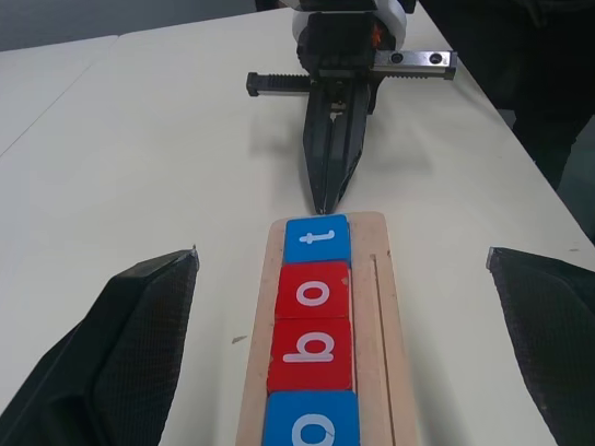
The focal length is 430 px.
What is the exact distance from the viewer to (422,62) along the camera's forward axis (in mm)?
234

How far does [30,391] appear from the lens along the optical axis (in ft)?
0.195

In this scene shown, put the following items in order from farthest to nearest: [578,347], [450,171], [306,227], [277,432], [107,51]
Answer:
[107,51]
[450,171]
[306,227]
[277,432]
[578,347]

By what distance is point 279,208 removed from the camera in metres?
0.241

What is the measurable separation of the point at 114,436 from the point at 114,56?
1.813 ft

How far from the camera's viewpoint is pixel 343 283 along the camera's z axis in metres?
0.160

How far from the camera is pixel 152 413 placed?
0.074m

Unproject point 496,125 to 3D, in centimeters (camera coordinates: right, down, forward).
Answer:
(12.9, -6.4, 27.5)

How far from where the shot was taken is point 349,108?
0.232 metres

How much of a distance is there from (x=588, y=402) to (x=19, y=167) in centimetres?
38.2

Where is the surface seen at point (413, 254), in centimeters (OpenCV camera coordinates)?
(5.5, 1.5, 20.1)

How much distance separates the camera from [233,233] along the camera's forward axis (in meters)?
0.231

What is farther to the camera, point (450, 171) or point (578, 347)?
point (450, 171)

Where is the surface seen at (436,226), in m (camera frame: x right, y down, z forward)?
(0.069, 0.002, 0.212)

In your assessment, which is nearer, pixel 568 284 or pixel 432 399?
pixel 568 284

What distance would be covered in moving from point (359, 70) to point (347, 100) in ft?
0.055

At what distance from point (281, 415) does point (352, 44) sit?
0.182 meters

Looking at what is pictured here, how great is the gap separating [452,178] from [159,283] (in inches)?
7.75

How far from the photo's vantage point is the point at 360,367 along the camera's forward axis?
0.135m

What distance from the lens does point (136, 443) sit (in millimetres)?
68

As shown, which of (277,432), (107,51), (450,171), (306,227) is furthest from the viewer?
(107,51)

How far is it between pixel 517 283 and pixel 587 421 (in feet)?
0.095
